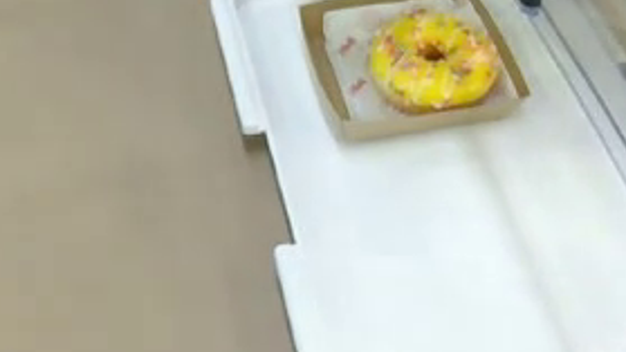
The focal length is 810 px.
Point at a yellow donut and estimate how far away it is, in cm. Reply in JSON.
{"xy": [431, 63], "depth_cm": 57.6}
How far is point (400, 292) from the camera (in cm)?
50.0
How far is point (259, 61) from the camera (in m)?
0.625
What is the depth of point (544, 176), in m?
0.539
